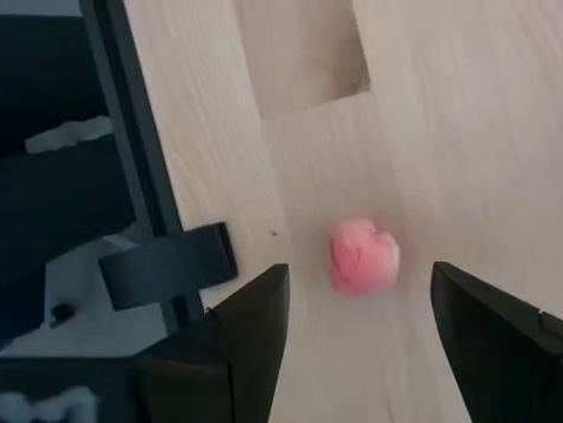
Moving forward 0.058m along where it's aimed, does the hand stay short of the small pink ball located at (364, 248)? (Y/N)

N.

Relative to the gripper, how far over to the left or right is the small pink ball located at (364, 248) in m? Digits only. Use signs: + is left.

-0.004

